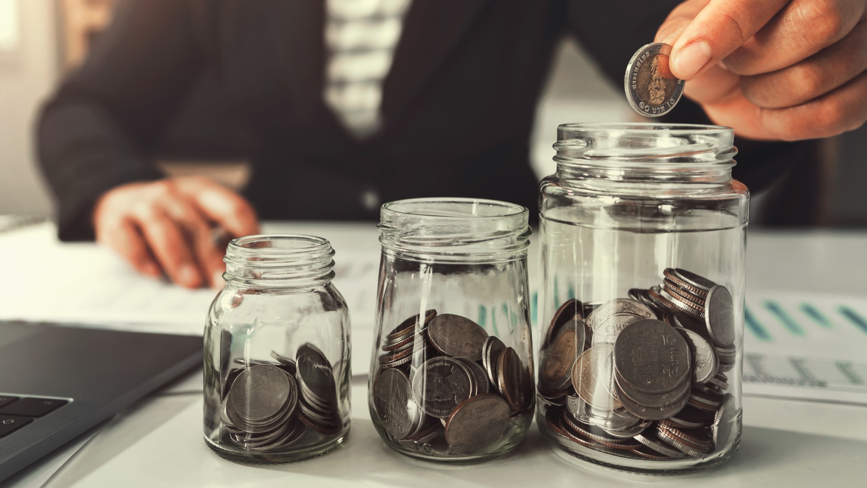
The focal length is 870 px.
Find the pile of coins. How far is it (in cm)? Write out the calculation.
Location: (642, 371)
Edge pixels: (542, 400), (733, 343)
Span in pixels = √((733 - 542)² + (400 - 343)²) = 199 px
True span ≈ 6.6 cm
Distance = focal length · true span / span in pixels = 870 · 6.6 / 199 = 28.9 cm
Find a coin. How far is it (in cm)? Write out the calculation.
Location: (652, 81)
Edge pixels: (649, 44), (654, 116)
Span in pixels = √((654 - 649)² + (116 - 44)²) = 72 px
True span ≈ 2.7 cm
Distance = focal length · true span / span in pixels = 870 · 2.7 / 72 = 32.6 cm
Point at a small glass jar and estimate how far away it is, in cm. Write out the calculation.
Location: (643, 296)
Edge pixels: (643, 124), (643, 471)
Span in pixels = 471 - 124 = 347 px
True span ≈ 11.7 cm
Distance = focal length · true span / span in pixels = 870 · 11.7 / 347 = 29.3 cm
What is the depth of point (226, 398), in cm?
30.0
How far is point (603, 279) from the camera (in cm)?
30.7
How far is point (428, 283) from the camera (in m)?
0.301
